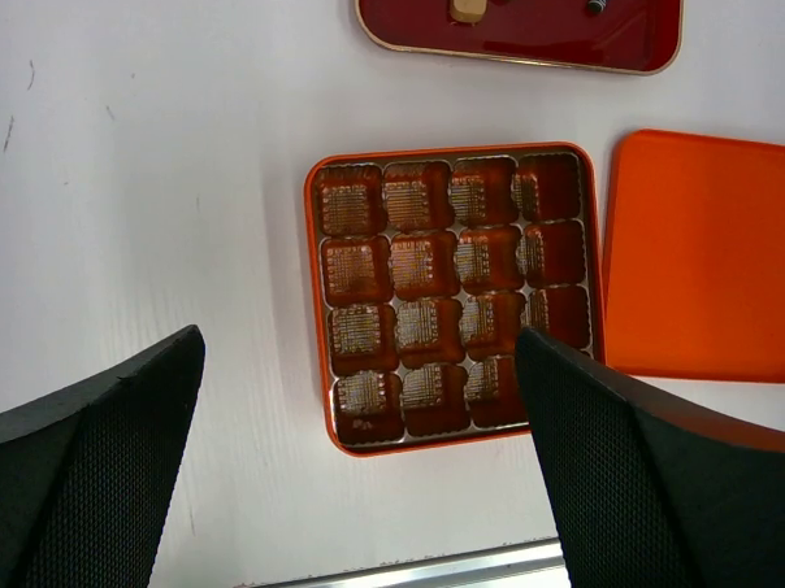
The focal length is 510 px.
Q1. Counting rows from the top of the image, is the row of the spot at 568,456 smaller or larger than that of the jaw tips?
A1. The row number is larger for the spot at 568,456.

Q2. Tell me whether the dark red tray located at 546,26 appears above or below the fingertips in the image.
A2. In the image, the dark red tray located at 546,26 is above the fingertips.

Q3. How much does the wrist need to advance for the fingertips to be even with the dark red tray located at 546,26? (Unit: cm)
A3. About 29.5 centimeters along the axis.

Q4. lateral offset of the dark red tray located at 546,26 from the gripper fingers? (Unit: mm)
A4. Roughly 134 millimeters right.

